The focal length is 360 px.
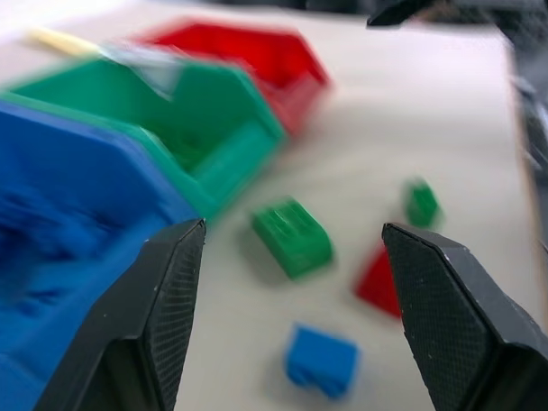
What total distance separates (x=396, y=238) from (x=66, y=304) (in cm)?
13.1

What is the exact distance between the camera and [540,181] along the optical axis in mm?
291

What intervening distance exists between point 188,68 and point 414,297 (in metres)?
0.28

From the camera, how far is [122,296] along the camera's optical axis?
0.207ft

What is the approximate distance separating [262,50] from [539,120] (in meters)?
0.30

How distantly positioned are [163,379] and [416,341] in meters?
0.06

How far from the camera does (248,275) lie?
0.22 m

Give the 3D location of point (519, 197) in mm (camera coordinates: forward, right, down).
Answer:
(273, 189, -6)

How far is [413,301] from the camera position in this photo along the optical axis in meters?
0.08

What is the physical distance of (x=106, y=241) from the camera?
222 millimetres

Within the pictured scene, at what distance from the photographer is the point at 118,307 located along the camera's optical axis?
0.06 meters

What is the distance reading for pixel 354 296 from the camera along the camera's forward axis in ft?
0.67

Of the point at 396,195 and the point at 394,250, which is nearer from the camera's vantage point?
the point at 394,250

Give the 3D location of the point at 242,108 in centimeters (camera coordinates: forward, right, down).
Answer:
(29.5, -2.6, -8.0)

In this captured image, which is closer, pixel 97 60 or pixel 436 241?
pixel 436 241

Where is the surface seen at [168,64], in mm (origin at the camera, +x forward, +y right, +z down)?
(306, -92, -122)

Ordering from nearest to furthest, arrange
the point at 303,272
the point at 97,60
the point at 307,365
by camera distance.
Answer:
1. the point at 307,365
2. the point at 303,272
3. the point at 97,60

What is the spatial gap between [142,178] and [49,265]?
0.09 m

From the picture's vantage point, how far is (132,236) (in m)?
0.18

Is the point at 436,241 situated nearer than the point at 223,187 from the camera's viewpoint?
Yes

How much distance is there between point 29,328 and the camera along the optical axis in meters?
0.13

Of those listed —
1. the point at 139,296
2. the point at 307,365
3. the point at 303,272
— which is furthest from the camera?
the point at 303,272

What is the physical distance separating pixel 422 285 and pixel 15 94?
0.30 meters
